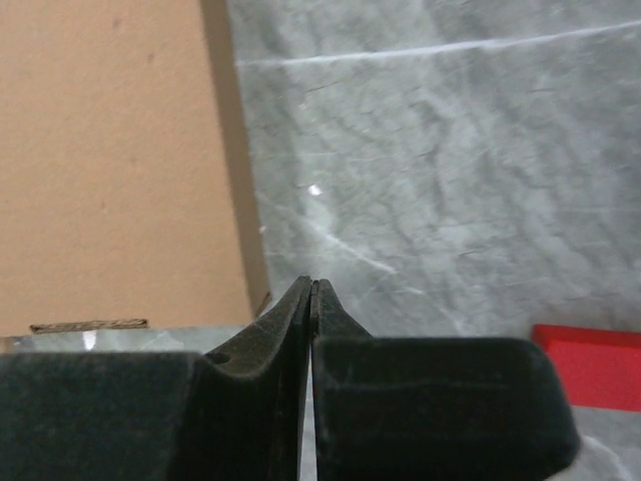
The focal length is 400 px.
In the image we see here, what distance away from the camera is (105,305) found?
145mm

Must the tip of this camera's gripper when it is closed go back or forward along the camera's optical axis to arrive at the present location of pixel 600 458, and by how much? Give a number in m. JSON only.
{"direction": "forward", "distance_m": 0.025}

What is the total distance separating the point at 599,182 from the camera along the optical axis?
0.14m

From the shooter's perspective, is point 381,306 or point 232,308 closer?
point 232,308

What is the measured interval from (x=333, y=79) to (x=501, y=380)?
0.14 metres

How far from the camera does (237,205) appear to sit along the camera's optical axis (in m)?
0.14

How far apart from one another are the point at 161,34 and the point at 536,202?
5.60 inches

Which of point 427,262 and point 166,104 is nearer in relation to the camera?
point 166,104

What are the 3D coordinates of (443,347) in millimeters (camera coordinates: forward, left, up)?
(35, -10, -10)

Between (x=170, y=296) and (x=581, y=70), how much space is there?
0.544ft

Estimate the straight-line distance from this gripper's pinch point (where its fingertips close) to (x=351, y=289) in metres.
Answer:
0.02

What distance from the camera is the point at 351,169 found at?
0.15m

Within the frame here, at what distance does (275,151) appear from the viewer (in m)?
0.16

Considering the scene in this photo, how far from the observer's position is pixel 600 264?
153 millimetres

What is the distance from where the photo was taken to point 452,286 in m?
0.16

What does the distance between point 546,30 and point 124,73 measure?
0.14 metres

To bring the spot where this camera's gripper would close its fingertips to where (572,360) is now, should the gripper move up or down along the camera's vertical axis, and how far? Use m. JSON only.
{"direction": "down", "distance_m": 0.030}

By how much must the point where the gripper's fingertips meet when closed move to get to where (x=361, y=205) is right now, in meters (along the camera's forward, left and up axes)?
(0.008, -0.016, 0.029)

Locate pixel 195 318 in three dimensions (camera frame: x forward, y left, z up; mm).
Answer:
(143, 48, -29)

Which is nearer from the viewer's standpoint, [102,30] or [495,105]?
[102,30]

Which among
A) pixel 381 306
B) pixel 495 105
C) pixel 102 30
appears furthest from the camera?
pixel 381 306

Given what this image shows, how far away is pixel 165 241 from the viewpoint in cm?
13.6

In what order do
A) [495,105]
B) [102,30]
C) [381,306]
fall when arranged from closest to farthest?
[102,30]
[495,105]
[381,306]

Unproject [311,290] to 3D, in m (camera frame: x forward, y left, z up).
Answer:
(0.129, 0.005, -0.017)

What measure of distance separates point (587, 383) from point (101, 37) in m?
0.21

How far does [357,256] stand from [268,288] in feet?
0.13

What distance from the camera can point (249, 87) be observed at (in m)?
0.15
